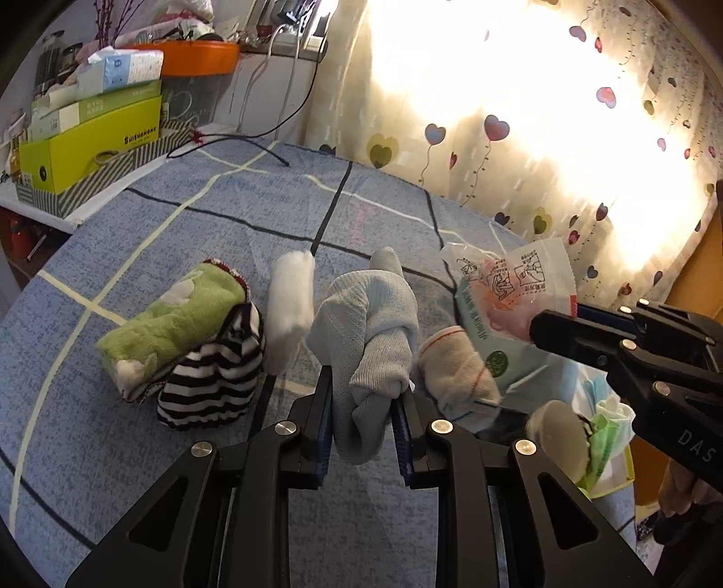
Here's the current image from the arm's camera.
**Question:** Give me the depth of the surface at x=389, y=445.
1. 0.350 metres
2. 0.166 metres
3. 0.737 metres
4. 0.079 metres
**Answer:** 2.

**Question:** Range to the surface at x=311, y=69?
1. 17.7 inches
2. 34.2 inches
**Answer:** 1.

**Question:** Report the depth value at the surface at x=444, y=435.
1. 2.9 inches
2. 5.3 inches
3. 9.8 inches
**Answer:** 1.

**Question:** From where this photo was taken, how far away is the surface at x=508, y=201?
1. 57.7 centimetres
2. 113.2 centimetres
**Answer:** 1.

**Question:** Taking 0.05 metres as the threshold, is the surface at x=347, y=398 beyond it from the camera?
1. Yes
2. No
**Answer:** 1.

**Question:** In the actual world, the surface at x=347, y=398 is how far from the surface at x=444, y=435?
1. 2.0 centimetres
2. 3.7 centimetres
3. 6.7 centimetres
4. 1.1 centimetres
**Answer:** 2.

